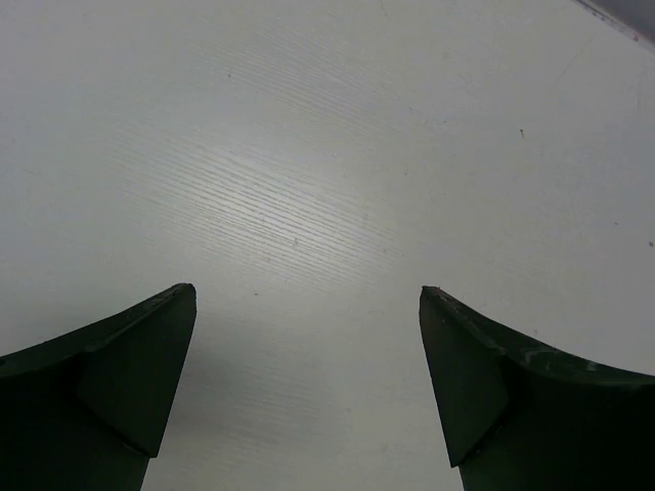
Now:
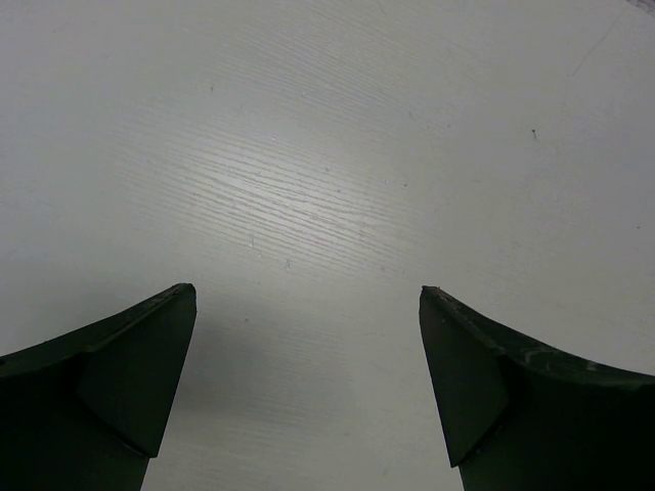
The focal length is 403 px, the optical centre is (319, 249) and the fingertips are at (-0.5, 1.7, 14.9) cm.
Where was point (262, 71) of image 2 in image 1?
[276, 63]
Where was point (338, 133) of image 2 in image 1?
[343, 124]
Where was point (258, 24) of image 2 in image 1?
[273, 20]
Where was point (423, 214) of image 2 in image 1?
[421, 201]
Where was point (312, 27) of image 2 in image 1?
[323, 25]
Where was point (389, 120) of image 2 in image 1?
[391, 113]
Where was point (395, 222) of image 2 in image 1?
[395, 207]
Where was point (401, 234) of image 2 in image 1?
[401, 219]
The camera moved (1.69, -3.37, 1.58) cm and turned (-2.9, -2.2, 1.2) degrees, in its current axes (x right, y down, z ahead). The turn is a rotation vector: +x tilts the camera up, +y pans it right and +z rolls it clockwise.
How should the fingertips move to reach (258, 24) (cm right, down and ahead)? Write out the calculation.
Same point in image 1: (273, 20)
Lens distortion: small
Without the rotation = (273, 20) rotated by (2.9, 2.2, -1.2) degrees = (282, -6)
Shift in y = -6 − 24 = -30 px
Pixels from centre = -6 − 249 = -255 px
Depth = (focal length × move down − pixels from centre × move ahead) / shift = (403 × (-3.37) − (-255) × 1.58) / (-30) = (-1358.11 − (-402.9)) / (-30) = -955.21 / (-30) = 31.8 cm
Right of the camera ≈ -4.9 cm
Down from the camera ≈ -17.9 cm
From the fingertips = (right, down, depth) − fingertips = (-4.9, -17.9, 31.8) − (-0.5, 1.7, 14.9) = (-4.4, -19.6, 16.9) cm
Between the fingers? no
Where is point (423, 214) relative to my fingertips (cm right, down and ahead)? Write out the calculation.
Same point in image 1: (421, 201)
Lens distortion: small
Without the rotation = (421, 201) rotated by (2.9, 2.2, -1.2) degrees = (437, 177)
Shift in y = 177 − 214 = -37 px
Pixels from centre = 177 − 249 = -72 px
Depth = (focal length × move down − pixels from centre × move ahead) / shift = (403 × (-3.37) − (-72) × 1.58) / (-37) = (-1358.11 − (-113.76)) / (-37) = -1244.35 / (-37) = 33.6 cm
Right of the camera = (x − centre x) × depth / focal length = (423 − 319) × 33.6 / 403 = 8.7 cm
Down from the camera = (y − centre y) × depth / focal length = (214 − 249) × 33.6 / 403 = -2.9 cm
From the fingertips = (right, down, depth) − fingertips = (8.7, -2.9, 33.6) − (-0.5, 1.7, 14.9) = (9.2, -4.6, 18.7) cm
Between the fingers? no
